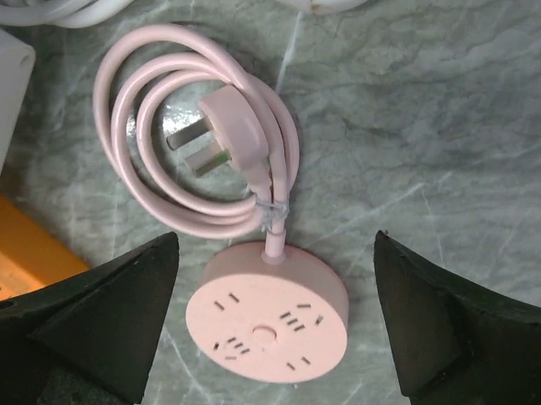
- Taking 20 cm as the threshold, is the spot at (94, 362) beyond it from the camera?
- no
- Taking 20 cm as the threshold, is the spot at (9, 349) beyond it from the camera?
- no
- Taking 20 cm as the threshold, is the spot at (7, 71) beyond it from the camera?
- no
